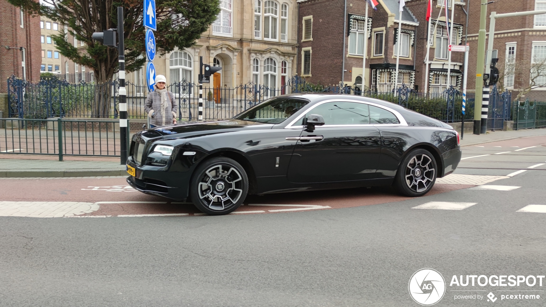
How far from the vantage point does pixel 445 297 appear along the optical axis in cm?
361

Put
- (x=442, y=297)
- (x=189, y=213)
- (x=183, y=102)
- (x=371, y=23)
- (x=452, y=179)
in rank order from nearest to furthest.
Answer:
(x=442, y=297) < (x=189, y=213) < (x=452, y=179) < (x=183, y=102) < (x=371, y=23)

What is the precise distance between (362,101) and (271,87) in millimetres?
28579

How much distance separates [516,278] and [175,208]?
13.4ft

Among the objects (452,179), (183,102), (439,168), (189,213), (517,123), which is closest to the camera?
(189,213)

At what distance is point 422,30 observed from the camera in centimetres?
3828

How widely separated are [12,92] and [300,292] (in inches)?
763

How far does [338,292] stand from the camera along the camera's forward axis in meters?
3.60

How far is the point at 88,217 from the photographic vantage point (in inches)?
227

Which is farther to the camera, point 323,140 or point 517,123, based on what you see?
point 517,123

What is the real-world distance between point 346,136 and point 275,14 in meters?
31.1

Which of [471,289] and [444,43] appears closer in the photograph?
[471,289]

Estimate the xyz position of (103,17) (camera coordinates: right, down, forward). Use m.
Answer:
(-6.29, -5.08, 17.42)

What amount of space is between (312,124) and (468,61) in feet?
134

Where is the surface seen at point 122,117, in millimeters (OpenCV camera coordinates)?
(-3032, -724, 9438)

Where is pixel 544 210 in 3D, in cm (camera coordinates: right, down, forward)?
(370, 77, 638)

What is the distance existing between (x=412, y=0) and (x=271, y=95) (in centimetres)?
2461

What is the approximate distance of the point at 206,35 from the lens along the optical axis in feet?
104

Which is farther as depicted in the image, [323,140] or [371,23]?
[371,23]

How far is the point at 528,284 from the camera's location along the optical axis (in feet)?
12.5

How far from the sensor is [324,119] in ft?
21.4

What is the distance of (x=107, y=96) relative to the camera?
17438mm

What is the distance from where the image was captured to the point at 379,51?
36.9m
